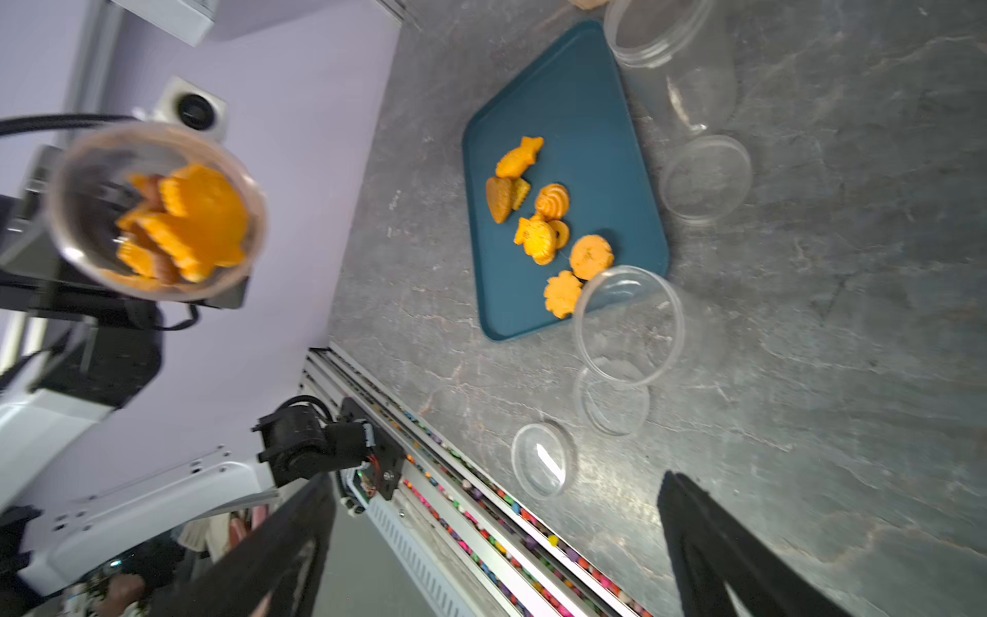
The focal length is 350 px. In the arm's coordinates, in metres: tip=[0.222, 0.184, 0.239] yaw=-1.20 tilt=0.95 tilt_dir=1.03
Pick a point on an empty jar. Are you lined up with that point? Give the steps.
Empty jar: pixel (627, 321)
Spot straight below the gripper: (694, 430)
Error right in the picture ≈ -0.043 m
Error up in the picture ≈ 0.084 m
Picture right, in the arm's axes = (cos(yaw), sin(yaw)) = (cos(-1.20), sin(-1.20)) = (0.362, -0.932)
Picture up, in the arm's axes = (-sin(yaw), cos(yaw)) = (0.932, 0.362)
Move = error right × picture right + error up × picture up = -0.043 × (0.362, -0.932) + 0.084 × (0.932, 0.362) = (0.063, 0.070) m
Goal = tip + move = (0.222, 0.184) + (0.063, 0.070) = (0.285, 0.254) m
Length of the move = √(0.063² + 0.070²) = 0.094 m
Lined up (within 0.02 m)? 0.094 ≥ 0.02, so no
